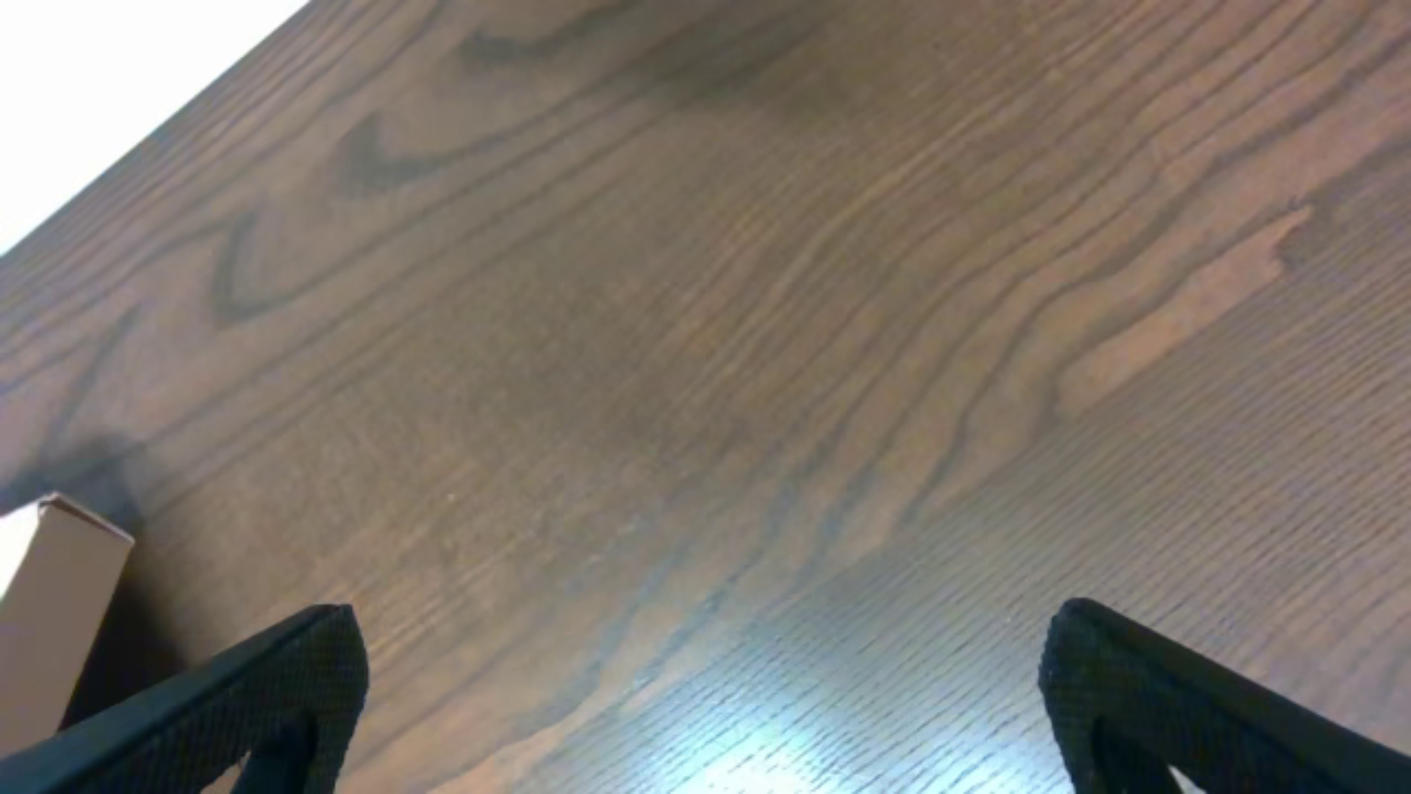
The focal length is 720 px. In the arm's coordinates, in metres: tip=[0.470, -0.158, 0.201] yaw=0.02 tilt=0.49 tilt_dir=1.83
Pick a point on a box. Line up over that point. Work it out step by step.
Box: at (67, 550)
Where the gripper would land: (763, 501)
Error right in the image ≈ -0.297 m
Error up in the image ≈ -0.023 m
Image right, in the arm's axes = (cos(yaw), sin(yaw)) = (cos(0.02), sin(0.02)) = (1.000, 0.020)
Image up, in the arm's axes = (-sin(yaw), cos(yaw)) = (-0.020, 1.000)
Move = error right * image right + error up * image up = -0.297 * (1.000, 0.020) + (-0.023) * (-0.020, 1.000) = (-0.297, -0.029) m
Goal = tip + move = (0.470, -0.158) + (-0.297, -0.029) = (0.173, -0.187) m
Distance to move = sqrt((-0.297)^2 + (-0.029)^2) = 0.298 m
Lined up already (within 0.02 m)? 0.298 >= 0.02, so no
